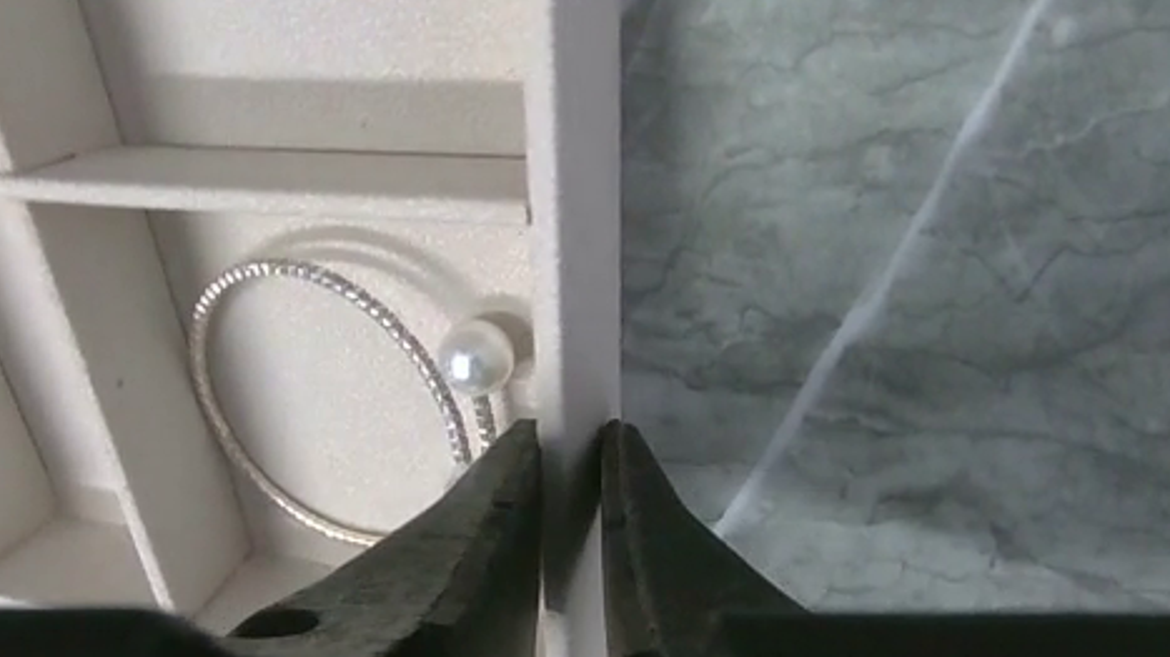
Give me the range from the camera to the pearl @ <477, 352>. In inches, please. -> I'd estimate 5.9 inches.
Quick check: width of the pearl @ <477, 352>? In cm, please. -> Approximately 1.2 centimetres.
